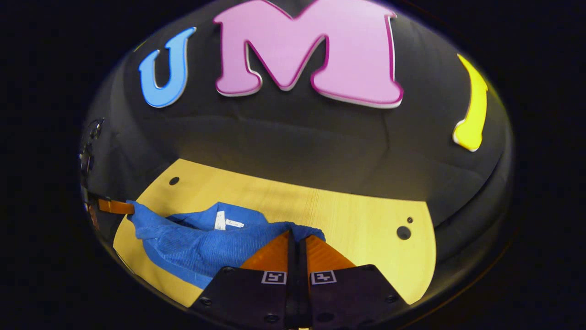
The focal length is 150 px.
The picture puts the spot at pixel 218,171 at a depth of 0.514 m.
The spot at pixel 396,146 sits 0.255 m from the camera.
From the lens, the spot at pixel 274,187 is about 0.457 m away.
The 3D distance between the spot at pixel 218,171 and the spot at pixel 253,143 comes to 0.266 m.
The picture puts the spot at pixel 270,122 at a depth of 0.295 m.
distance from the spot at pixel 300,143 to the spot at pixel 270,122 is roughly 0.083 m
